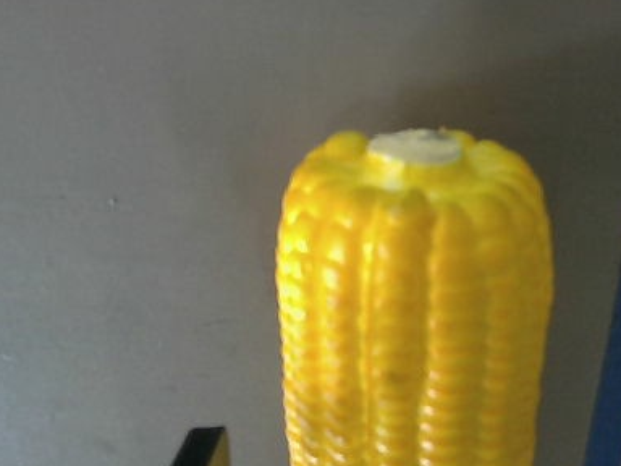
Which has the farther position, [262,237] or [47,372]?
[47,372]

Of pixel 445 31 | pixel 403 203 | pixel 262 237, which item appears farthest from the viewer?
pixel 262 237

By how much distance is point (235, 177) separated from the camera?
0.527 feet

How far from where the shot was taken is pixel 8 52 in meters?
0.151

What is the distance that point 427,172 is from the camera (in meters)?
0.122

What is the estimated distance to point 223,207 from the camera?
16.4 centimetres

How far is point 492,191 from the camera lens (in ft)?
0.396

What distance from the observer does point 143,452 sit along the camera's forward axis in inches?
7.81

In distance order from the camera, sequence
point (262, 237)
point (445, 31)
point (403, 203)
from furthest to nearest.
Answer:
point (262, 237), point (445, 31), point (403, 203)

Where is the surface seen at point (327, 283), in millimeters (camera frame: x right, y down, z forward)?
(3, 8, 123)

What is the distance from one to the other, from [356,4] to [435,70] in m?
0.021

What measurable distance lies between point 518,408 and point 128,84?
0.319 ft

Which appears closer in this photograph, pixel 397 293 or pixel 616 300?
pixel 397 293

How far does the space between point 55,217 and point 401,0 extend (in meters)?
0.087

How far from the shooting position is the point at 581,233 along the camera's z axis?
0.163 m

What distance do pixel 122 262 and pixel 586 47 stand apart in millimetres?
110

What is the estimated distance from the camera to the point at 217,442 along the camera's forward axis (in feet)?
0.478

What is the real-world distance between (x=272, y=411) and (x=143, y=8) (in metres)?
0.101

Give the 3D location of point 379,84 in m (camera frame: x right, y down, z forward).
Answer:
(0.014, -0.030, 0.149)

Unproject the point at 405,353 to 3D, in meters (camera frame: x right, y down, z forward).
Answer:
(0.015, 0.019, 0.121)

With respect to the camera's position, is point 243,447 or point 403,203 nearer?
point 403,203

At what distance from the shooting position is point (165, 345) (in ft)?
0.598

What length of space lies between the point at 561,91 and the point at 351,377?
0.072 metres
